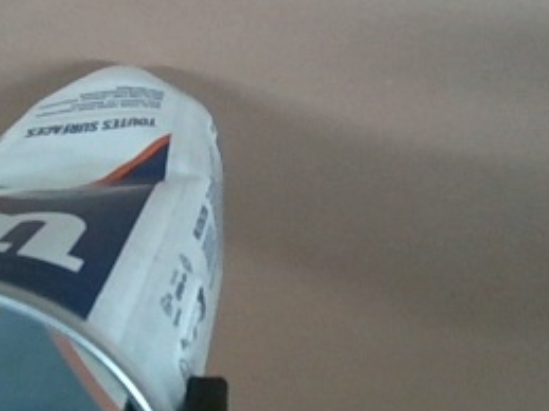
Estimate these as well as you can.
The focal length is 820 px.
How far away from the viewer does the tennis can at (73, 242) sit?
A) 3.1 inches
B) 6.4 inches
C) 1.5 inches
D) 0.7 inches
B

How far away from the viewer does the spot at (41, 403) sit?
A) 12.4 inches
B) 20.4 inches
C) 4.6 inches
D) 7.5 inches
D

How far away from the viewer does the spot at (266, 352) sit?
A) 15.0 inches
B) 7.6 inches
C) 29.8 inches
A

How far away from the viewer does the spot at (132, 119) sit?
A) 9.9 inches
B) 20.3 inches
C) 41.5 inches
A

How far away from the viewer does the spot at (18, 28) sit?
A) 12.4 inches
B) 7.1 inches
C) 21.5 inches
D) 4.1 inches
A

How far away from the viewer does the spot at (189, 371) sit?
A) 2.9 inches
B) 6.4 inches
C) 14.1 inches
B

